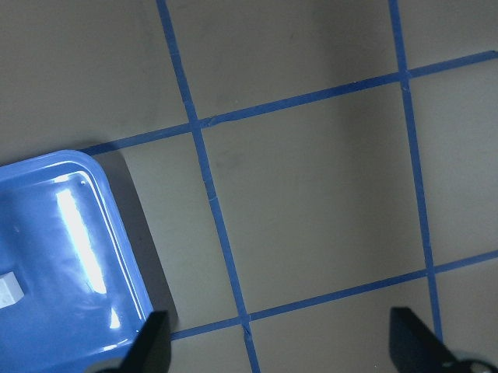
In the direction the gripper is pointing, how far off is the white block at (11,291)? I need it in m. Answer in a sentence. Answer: In the pointing direction, the distance still to close between the jaws and the white block at (11,291) is 0.226 metres.
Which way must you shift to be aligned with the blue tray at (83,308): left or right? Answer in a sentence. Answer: To bring the tool in line with the blue tray at (83,308), nudge it left.
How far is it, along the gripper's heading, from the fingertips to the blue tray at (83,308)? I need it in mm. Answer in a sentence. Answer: Along where the gripper points, the separation between its tips and the blue tray at (83,308) is 252 millimetres.
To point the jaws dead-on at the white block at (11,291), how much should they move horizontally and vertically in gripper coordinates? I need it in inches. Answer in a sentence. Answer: It's 10.8 inches to the left and 3.3 inches down in the gripper's frame.
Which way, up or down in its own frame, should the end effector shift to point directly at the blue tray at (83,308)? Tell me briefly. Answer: It's down in the gripper's frame.
